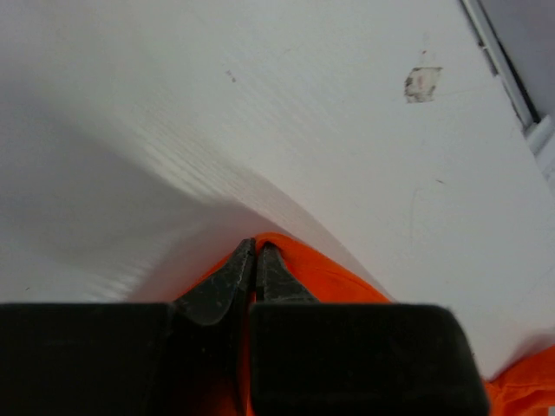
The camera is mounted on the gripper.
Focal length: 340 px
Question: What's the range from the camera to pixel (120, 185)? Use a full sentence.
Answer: The camera sees pixel (120, 185) at a depth of 14.4 centimeters.

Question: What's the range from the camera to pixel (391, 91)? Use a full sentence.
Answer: The camera sees pixel (391, 91) at a depth of 19.9 centimeters.

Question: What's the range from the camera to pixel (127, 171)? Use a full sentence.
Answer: The camera sees pixel (127, 171) at a depth of 14.3 centimeters.

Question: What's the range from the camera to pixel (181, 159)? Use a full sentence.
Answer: The camera sees pixel (181, 159) at a depth of 15.3 centimeters.

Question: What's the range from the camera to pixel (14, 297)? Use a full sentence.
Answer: The camera sees pixel (14, 297) at a depth of 13.6 centimeters.

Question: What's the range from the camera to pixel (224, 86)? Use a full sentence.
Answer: The camera sees pixel (224, 86) at a depth of 15.4 centimeters.

